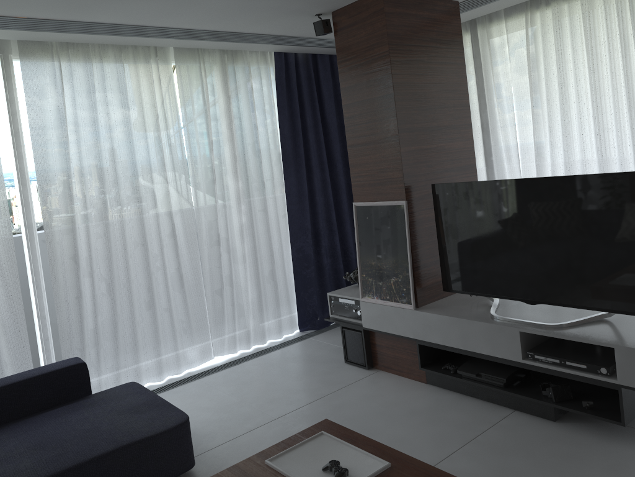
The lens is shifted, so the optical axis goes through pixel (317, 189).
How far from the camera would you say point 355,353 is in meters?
4.01

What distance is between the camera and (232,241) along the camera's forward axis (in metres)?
4.67

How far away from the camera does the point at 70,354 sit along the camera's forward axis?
381 centimetres

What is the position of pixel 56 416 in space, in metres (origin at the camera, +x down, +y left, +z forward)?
(1.22, 1.41, 2.96)

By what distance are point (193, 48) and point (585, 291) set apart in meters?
3.37

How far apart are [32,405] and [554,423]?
113 inches

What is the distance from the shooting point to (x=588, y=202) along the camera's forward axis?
2771mm

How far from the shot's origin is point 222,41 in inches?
169

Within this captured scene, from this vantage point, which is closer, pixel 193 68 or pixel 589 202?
pixel 589 202

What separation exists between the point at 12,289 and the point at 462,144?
322cm

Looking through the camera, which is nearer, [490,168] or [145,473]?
[145,473]

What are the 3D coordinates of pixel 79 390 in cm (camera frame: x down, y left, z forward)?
(119, 141, 326)

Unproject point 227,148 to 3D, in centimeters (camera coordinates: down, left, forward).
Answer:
(-35, 76, 464)

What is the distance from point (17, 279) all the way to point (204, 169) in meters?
1.57

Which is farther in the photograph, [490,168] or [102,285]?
[490,168]

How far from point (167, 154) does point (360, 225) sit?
64.5 inches

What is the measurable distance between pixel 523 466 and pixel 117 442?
6.26 ft

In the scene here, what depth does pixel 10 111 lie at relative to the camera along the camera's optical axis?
3.74 meters

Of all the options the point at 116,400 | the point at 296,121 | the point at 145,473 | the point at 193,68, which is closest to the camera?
the point at 145,473

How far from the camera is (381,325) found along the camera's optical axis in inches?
148

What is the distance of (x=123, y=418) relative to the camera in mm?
2851

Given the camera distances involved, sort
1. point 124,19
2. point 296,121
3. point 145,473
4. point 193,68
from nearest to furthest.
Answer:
point 145,473, point 124,19, point 193,68, point 296,121

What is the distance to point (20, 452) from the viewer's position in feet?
8.40
